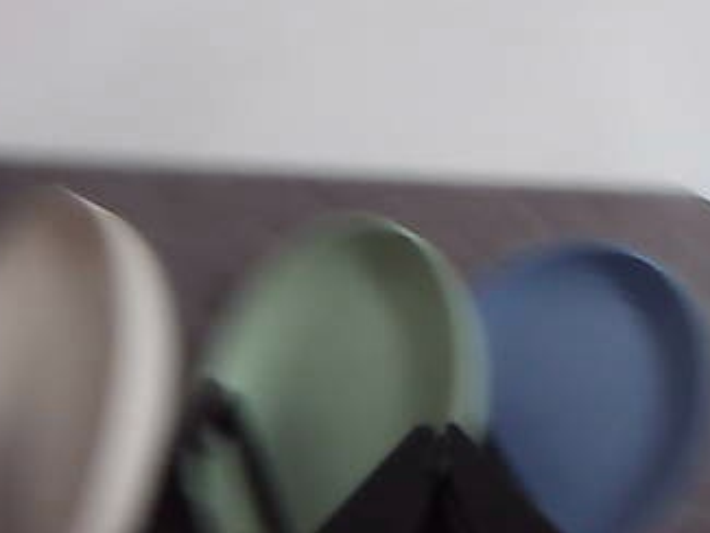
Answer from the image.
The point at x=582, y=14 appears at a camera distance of 92 cm.
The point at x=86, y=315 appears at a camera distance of 43 cm.
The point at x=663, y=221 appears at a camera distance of 108 cm.
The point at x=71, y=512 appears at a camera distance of 39 cm.
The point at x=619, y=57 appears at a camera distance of 98 cm.
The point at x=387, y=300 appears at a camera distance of 50 cm.
